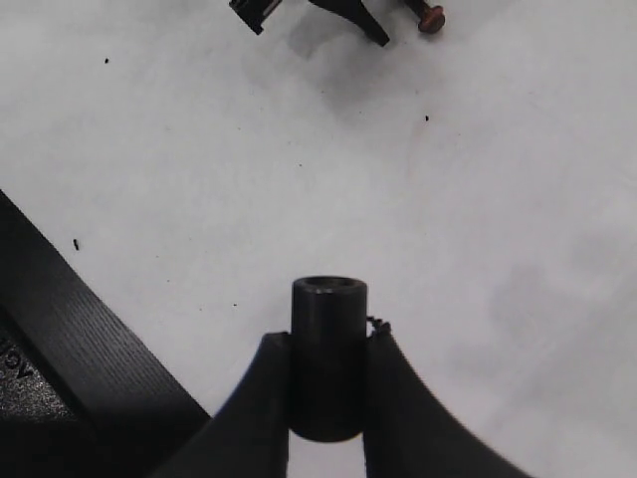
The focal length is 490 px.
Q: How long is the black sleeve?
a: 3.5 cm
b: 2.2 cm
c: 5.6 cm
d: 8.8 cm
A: a: 3.5 cm
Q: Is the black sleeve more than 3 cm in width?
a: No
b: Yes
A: a: No
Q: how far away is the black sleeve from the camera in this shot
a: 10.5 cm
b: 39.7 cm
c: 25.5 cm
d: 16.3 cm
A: a: 10.5 cm
